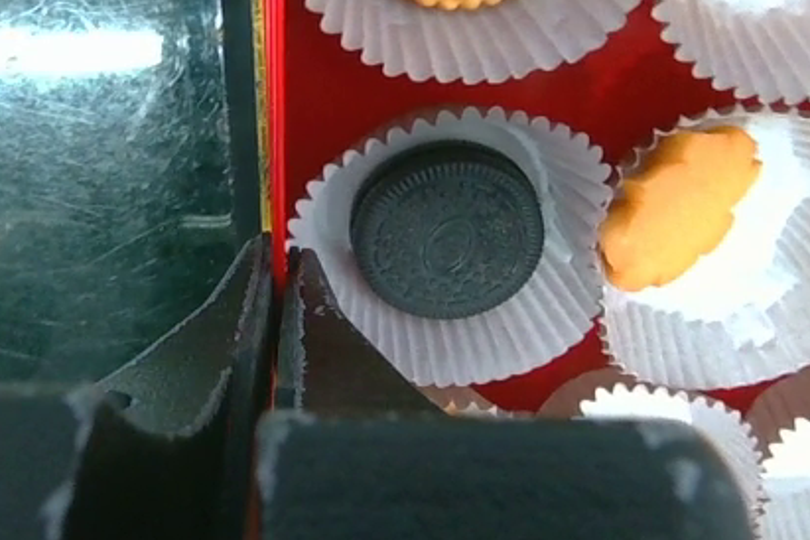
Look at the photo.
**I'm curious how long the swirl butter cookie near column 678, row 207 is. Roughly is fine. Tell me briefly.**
It's 4cm long.

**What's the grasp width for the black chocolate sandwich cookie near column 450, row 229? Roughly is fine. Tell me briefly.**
Maybe 4cm.

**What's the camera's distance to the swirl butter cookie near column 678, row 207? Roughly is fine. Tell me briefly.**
About 17cm.

